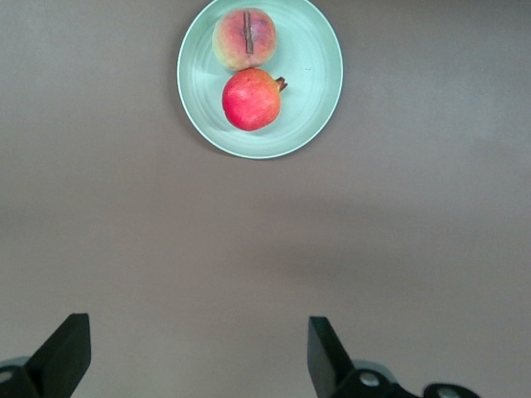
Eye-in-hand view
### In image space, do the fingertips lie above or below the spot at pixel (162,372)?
above

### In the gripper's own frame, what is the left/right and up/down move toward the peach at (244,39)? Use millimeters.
36 millimeters right, then 206 millimeters up

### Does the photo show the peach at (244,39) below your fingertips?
no

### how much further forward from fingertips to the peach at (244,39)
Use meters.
0.31 meters

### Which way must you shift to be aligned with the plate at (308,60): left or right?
right

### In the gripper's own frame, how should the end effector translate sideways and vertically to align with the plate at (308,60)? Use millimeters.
129 millimeters right, then 198 millimeters up

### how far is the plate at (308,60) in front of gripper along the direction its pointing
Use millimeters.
380 millimeters

